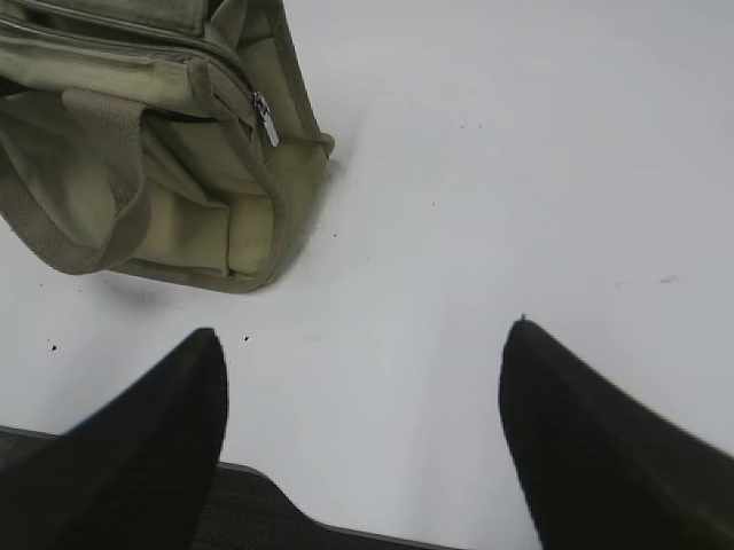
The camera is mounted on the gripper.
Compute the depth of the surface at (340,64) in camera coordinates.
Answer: Somewhere near 57.3 cm.
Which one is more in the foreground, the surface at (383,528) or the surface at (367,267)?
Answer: the surface at (383,528)
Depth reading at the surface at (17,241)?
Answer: Somewhere near 49.6 cm.
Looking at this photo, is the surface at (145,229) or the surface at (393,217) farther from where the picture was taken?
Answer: The farther one is the surface at (393,217).
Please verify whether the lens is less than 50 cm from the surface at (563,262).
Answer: yes
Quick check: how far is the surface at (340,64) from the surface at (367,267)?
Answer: Approximately 25.2 cm.
